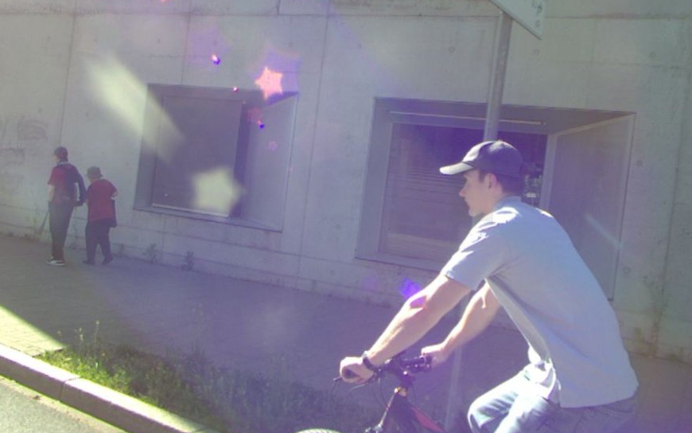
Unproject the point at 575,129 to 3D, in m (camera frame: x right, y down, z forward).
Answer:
(2.80, -1.04, 9.83)

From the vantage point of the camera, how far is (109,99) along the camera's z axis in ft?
41.2

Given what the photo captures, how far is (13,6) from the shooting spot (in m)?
13.6

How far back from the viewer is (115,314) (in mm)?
7949

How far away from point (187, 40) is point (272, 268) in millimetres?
3665

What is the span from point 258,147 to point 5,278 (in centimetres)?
413

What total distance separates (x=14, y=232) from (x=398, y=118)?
7116 mm

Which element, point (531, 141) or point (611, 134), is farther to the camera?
point (531, 141)

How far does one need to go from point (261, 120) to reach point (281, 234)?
1.79 metres

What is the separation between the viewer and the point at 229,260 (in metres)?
11.5

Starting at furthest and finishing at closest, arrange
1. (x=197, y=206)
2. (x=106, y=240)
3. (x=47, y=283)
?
(x=197, y=206)
(x=106, y=240)
(x=47, y=283)

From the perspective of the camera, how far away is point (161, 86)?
39.8ft

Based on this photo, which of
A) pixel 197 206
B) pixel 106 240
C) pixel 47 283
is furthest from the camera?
pixel 197 206

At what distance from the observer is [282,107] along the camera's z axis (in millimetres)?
11310

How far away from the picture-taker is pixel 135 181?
1230 cm

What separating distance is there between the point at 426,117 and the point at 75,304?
16.9ft

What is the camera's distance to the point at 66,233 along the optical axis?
10.9 m

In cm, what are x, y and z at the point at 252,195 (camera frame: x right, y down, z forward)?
(-144, -31, 1183)

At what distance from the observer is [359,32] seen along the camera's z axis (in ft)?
35.1

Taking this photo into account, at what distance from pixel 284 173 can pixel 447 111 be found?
2488 millimetres

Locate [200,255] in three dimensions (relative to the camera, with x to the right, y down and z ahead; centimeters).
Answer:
(-220, 55, 1173)

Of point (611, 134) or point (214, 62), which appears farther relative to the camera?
point (214, 62)
